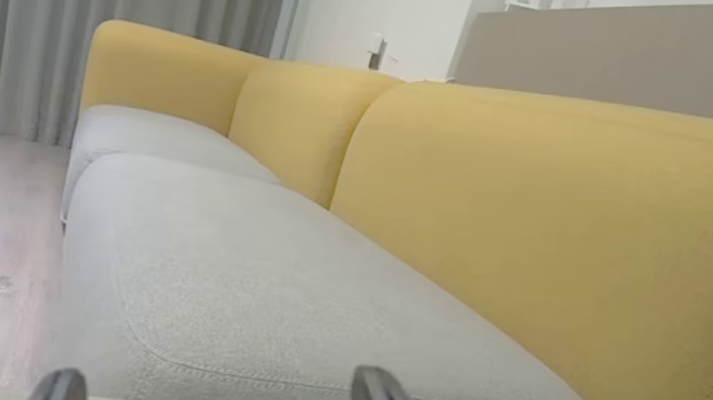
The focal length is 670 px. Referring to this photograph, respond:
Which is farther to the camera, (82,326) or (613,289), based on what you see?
(613,289)

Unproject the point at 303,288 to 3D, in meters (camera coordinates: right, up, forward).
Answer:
(-0.059, -0.100, 0.768)

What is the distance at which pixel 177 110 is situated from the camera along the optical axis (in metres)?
2.73

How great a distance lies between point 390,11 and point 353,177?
99.0cm

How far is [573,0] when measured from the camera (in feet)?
6.75

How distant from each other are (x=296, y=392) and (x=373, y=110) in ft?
3.79

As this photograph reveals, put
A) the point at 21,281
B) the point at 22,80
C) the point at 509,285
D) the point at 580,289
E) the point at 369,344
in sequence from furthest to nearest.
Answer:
the point at 22,80, the point at 21,281, the point at 509,285, the point at 580,289, the point at 369,344

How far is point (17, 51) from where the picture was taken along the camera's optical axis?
3238 mm

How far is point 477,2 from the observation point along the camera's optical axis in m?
2.00

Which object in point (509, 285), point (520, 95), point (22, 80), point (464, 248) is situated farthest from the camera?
point (22, 80)

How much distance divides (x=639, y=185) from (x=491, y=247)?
0.26 m

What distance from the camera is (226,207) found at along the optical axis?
1092 millimetres

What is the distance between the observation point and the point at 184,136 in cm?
206.9

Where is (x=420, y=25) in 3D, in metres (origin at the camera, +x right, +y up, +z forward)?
(0.175, 0.512, 2.230)

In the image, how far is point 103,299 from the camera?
0.69 metres

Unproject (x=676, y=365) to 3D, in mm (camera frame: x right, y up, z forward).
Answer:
(341, -181, 778)

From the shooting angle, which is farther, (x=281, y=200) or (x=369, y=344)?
(x=281, y=200)

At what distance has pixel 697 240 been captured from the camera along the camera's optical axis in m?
0.81

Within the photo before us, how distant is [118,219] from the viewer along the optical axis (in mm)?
939

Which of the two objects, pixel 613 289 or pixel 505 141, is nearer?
pixel 613 289

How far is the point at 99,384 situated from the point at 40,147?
2.92 metres

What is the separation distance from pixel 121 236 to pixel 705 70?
3.274ft

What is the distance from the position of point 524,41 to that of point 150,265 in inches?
49.80
